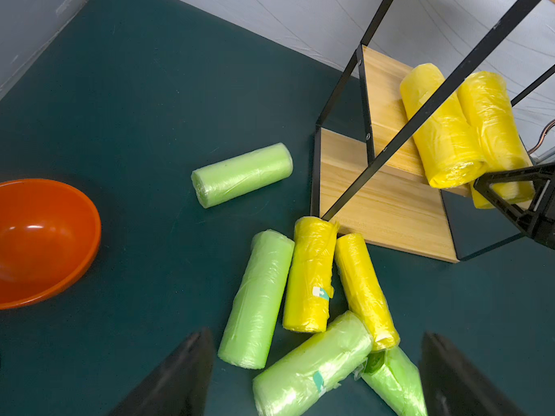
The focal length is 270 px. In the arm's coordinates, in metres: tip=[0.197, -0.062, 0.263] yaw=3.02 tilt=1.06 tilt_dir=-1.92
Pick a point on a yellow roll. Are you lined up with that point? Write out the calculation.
Yellow roll: at (309, 288)
Where the gripper would land if it went straight down: (233, 366)
Offset right in the image ≈ 0.075 m
Offset up in the image ≈ 0.076 m
Image right, in the arm's axes = (cos(yaw), sin(yaw)) = (cos(3.02), sin(3.02)) = (-0.993, 0.121)
Image up, in the arm's axes = (-sin(yaw), cos(yaw)) = (-0.121, -0.993)
Move = offset right × image right + offset up × image up = 0.075 × (-0.993, 0.121) + 0.076 × (-0.121, -0.993) = (-0.084, -0.066) m
New position = tip + move = (0.197, -0.062) + (-0.084, -0.066) = (0.113, -0.128) m
Length of the move = √((-0.084)² + (-0.066)²) = 0.107 m
Lined up (within 0.02 m)? 0.107 ≥ 0.02, so no
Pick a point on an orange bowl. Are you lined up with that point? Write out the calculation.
Orange bowl: at (18, 236)
Where the gripper would land if it went straight down: (233, 366)
Offset right in the image ≈ -0.217 m
Offset up in the image ≈ 0.101 m
Image right, in the arm's axes = (cos(yaw), sin(yaw)) = (cos(3.02), sin(3.02)) = (-0.993, 0.121)
Image up, in the arm's axes = (-sin(yaw), cos(yaw)) = (-0.121, -0.993)
Move = offset right × image right + offset up × image up = -0.217 × (-0.993, 0.121) + 0.101 × (-0.121, -0.993) = (0.203, -0.127) m
New position = tip + move = (0.197, -0.062) + (0.203, -0.127) = (0.400, -0.189) m
Length of the move = √(0.203² + (-0.127)²) = 0.239 m
Lined up (within 0.02 m)? 0.239 ≥ 0.02, so no
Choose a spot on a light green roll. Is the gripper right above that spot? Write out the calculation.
Light green roll: at (234, 177)
Where the gripper would land if it went straight down: (233, 366)
Offset right in the image ≈ -0.031 m
Offset up in the image ≈ 0.204 m
Image right, in the arm's axes = (cos(yaw), sin(yaw)) = (cos(3.02), sin(3.02)) = (-0.993, 0.121)
Image up, in the arm's axes = (-sin(yaw), cos(yaw)) = (-0.121, -0.993)
Move = offset right × image right + offset up × image up = -0.031 × (-0.993, 0.121) + 0.204 × (-0.121, -0.993) = (0.006, -0.206) m
New position = tip + move = (0.197, -0.062) + (0.006, -0.206) = (0.203, -0.268) m
Length of the move = √(0.006² + (-0.206)²) = 0.206 m
Lined up (within 0.02 m)? 0.206 ≥ 0.02, so no
